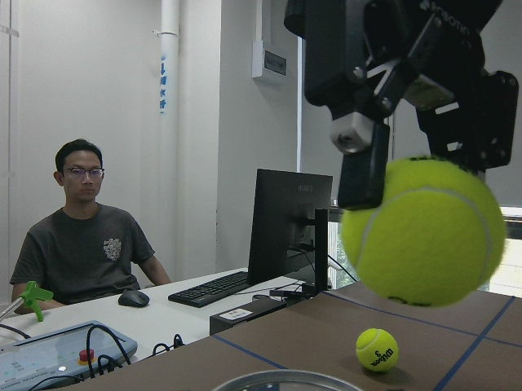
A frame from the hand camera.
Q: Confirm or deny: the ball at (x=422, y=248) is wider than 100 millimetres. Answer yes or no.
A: No
